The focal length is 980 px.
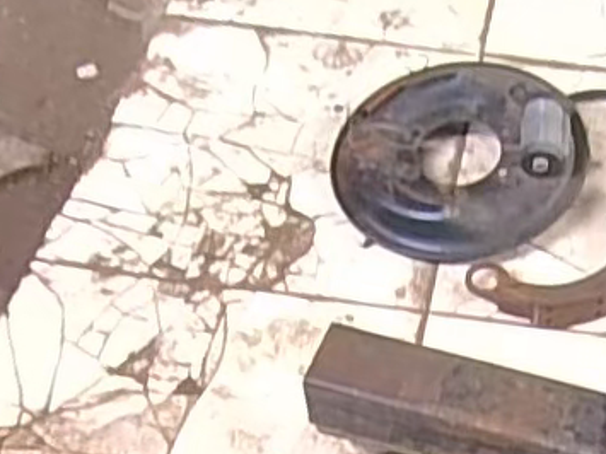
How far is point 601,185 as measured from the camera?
3.401 feet

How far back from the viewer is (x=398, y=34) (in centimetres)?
124.5

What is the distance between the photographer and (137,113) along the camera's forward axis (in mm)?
1187

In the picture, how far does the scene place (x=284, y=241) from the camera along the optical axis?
3.423ft

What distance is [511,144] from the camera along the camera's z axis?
1024 millimetres

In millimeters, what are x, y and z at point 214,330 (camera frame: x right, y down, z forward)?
(-82, 102, 980)

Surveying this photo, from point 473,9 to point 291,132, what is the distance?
308 millimetres

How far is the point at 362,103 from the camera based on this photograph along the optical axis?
1118mm

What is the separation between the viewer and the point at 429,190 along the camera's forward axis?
1.018m

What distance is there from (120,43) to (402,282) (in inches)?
19.34

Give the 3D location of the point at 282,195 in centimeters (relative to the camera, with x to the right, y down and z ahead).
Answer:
(-1.7, -3.1, 108.6)

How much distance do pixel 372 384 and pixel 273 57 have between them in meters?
0.610

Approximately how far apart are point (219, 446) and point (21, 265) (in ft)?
0.991

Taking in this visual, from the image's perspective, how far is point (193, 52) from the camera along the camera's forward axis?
125.0cm

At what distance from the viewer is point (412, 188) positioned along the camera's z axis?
1027 millimetres

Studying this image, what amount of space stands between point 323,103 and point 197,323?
1.061ft

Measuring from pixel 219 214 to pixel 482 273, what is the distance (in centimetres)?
29.2

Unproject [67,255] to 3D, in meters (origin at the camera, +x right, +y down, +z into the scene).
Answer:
(-0.231, 0.033, 1.056)

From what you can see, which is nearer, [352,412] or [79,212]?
[352,412]
